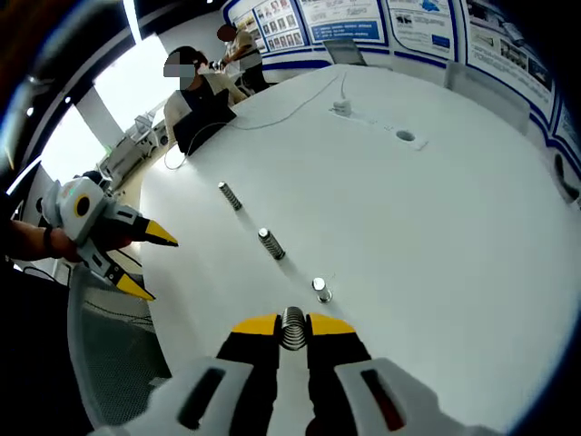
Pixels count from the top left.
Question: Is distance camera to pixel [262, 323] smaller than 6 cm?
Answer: No

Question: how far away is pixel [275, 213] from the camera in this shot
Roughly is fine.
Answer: 29 cm

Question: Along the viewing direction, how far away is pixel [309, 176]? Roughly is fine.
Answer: 31 cm

